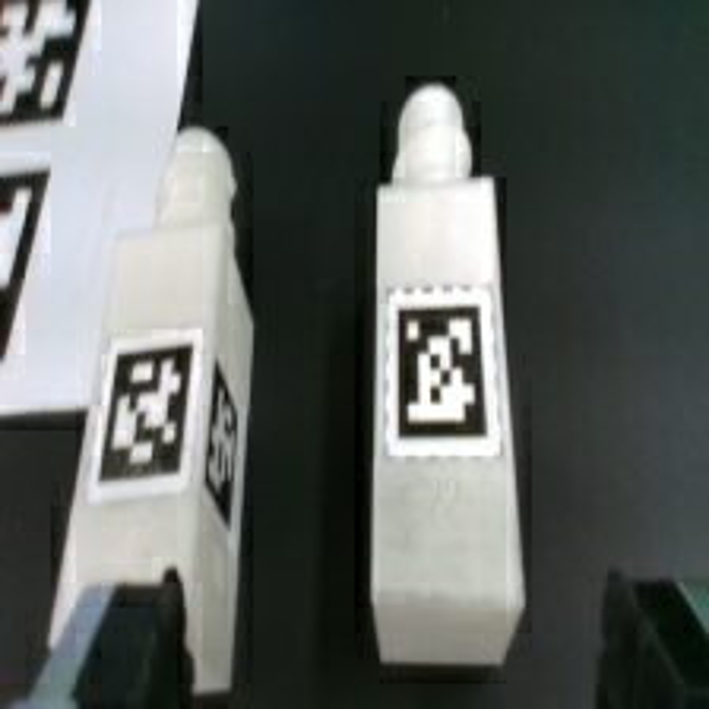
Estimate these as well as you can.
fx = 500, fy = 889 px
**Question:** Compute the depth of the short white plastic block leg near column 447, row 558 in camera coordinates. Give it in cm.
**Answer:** It's roughly 10.3 cm from the lens.

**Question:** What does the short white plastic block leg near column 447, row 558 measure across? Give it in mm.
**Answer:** Roughly 29 mm.

